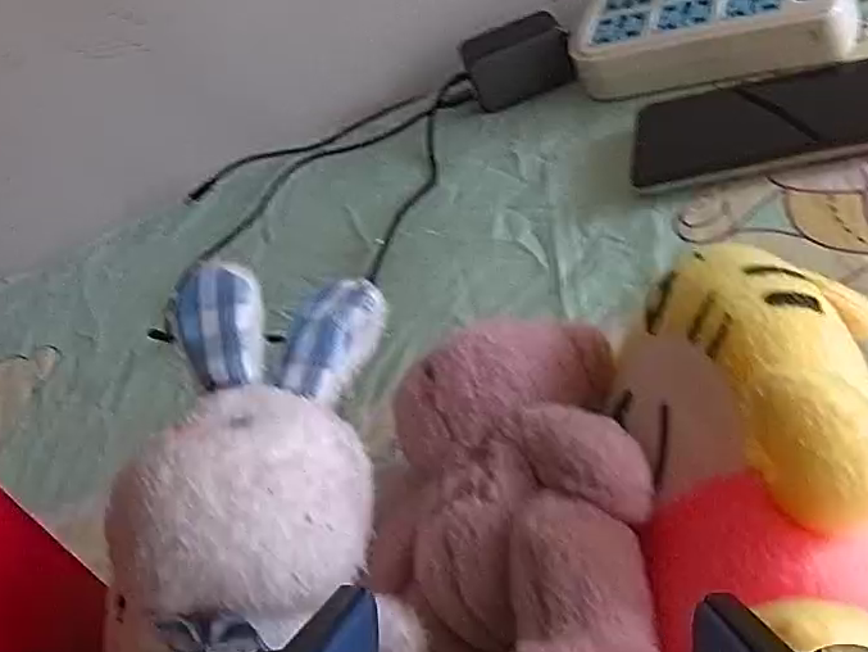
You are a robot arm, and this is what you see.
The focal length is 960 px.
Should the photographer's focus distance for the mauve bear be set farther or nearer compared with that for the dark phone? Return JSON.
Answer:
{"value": "nearer"}
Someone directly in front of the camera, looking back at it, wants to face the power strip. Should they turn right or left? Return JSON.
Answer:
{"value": "left"}
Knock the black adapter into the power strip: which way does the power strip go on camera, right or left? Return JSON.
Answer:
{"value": "right"}
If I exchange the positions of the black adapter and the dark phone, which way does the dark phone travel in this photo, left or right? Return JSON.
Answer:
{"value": "left"}
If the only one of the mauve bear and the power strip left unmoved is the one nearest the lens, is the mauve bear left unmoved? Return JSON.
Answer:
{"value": "yes"}
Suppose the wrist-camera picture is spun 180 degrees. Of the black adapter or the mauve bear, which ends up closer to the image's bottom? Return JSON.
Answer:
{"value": "the black adapter"}
